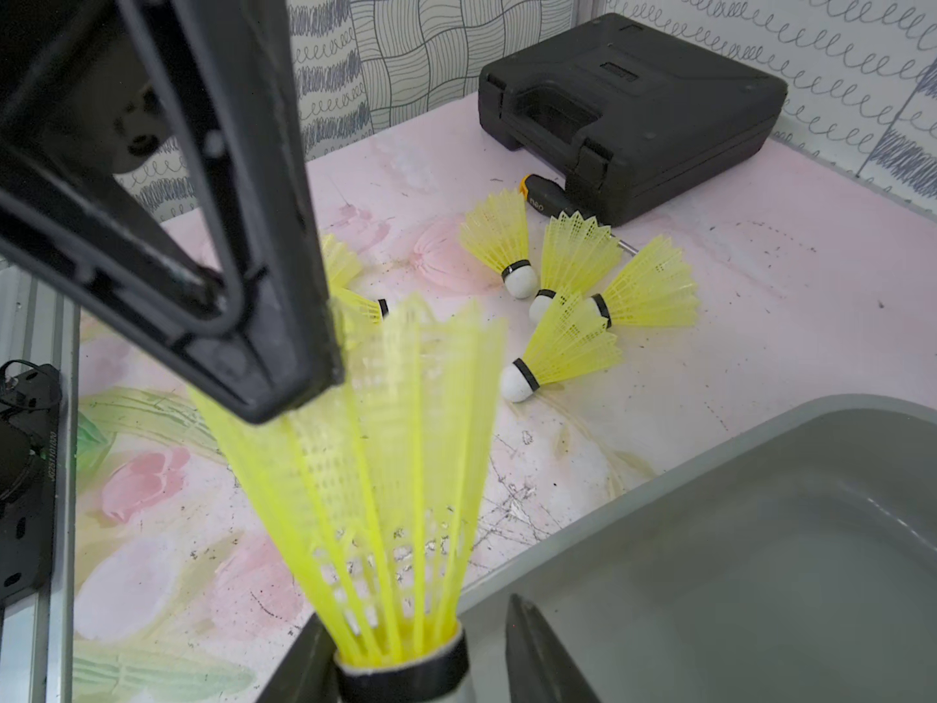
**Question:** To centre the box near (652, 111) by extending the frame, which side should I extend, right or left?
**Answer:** Right

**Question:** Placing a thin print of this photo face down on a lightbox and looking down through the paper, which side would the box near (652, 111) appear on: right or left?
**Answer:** Left

